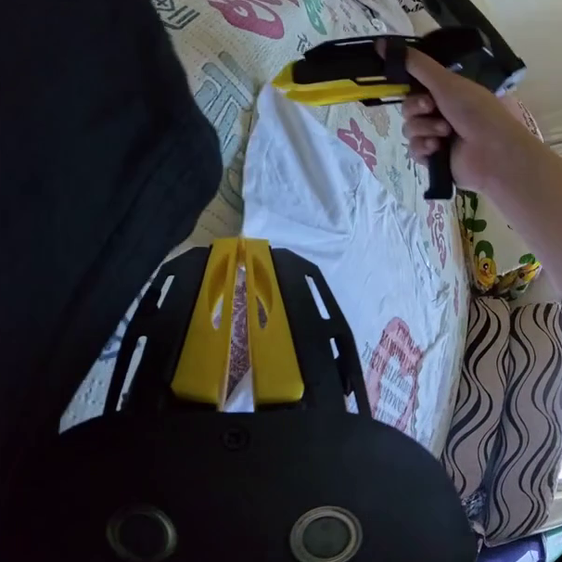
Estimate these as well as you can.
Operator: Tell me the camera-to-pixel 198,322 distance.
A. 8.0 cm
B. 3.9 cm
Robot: A
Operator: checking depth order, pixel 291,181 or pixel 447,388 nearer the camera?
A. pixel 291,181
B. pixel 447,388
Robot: A
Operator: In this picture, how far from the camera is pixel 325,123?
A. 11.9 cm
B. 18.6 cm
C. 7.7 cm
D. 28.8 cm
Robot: D
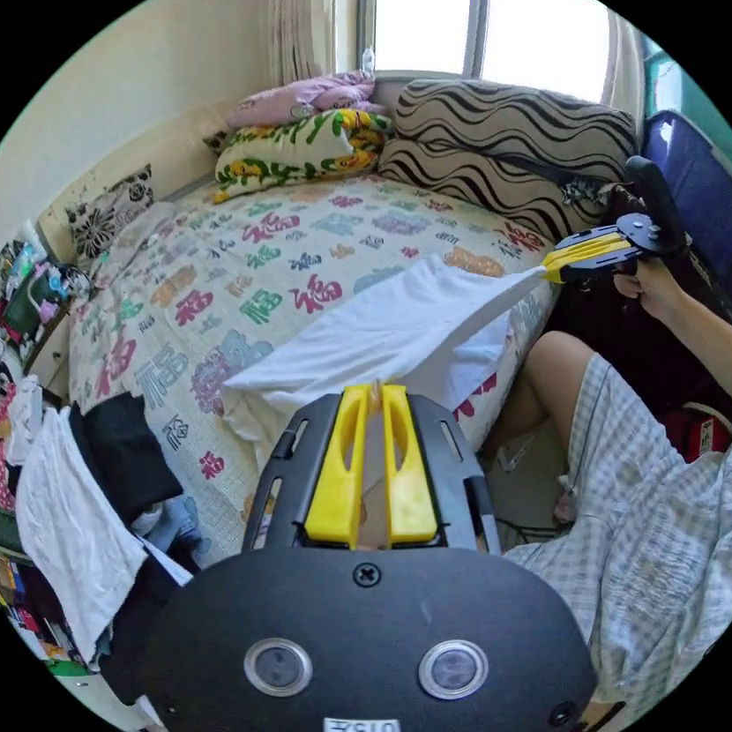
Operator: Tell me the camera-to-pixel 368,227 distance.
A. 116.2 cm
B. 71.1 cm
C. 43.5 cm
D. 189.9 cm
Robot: B
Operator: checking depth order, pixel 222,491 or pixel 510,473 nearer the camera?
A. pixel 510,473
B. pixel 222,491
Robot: B
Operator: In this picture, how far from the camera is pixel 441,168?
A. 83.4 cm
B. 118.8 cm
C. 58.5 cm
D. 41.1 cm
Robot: A
